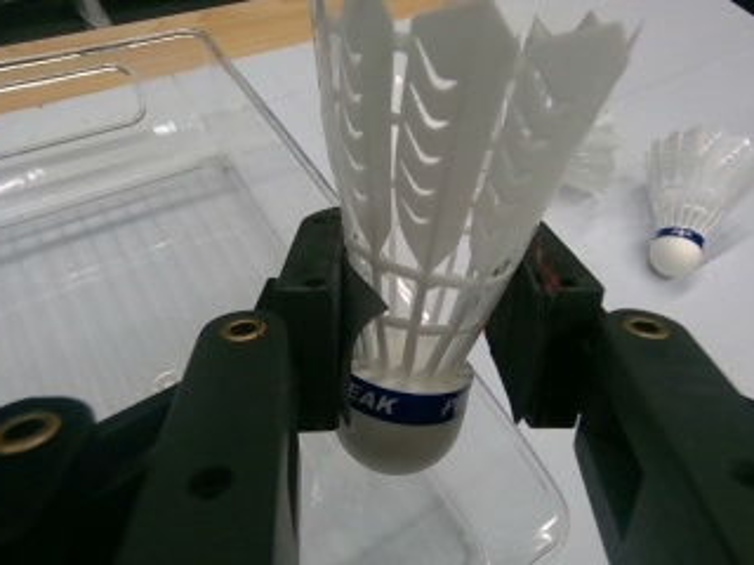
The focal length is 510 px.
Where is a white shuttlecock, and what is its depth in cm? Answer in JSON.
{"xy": [705, 163], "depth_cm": 27.9}
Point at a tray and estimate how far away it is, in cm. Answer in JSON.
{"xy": [109, 189], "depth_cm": 27.3}
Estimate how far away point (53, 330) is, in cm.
22.5
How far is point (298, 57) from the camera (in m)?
0.362
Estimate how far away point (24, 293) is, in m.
0.233
